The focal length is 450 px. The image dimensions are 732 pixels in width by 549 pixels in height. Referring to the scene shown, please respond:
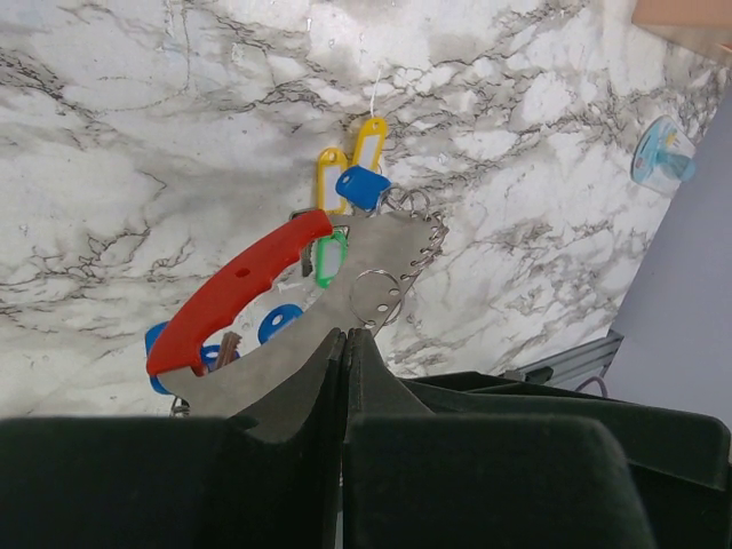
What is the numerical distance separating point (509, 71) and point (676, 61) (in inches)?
10.81

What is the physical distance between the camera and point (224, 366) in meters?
0.156

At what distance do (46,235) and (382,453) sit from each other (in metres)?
0.254

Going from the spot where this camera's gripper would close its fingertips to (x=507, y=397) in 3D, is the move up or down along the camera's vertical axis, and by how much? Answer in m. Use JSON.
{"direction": "down", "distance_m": 0.025}

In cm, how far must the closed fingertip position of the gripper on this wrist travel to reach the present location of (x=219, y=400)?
4.8

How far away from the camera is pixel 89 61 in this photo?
7.94 inches

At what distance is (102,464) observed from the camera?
1.24 inches

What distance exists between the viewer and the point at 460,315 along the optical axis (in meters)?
0.473

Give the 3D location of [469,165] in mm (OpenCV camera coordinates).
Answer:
(83, -97, 376)

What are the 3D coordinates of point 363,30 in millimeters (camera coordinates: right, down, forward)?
(-4, -151, 269)

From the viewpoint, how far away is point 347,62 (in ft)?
0.892

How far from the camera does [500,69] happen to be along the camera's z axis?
1.135 feet

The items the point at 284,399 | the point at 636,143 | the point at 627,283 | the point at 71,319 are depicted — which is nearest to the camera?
the point at 284,399

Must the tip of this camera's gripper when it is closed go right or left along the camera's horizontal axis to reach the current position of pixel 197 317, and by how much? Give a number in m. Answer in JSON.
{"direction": "left", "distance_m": 0.058}

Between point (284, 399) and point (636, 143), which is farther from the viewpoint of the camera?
point (636, 143)

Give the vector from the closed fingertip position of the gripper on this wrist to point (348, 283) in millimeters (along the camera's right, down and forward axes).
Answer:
(-2, -17, 35)

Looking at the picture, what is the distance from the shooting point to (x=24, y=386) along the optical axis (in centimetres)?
25.1

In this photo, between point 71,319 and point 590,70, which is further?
point 590,70

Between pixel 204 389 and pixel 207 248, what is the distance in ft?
0.481

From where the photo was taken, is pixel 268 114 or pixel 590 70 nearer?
pixel 268 114

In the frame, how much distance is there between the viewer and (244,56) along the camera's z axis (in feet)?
0.780

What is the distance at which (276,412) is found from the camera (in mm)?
78

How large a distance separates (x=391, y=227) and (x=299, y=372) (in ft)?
0.384

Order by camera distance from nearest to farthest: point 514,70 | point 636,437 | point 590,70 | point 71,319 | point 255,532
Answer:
1. point 255,532
2. point 636,437
3. point 71,319
4. point 514,70
5. point 590,70

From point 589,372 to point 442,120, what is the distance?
619 mm

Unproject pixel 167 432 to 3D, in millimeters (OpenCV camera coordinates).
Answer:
(-15, 11, 33)
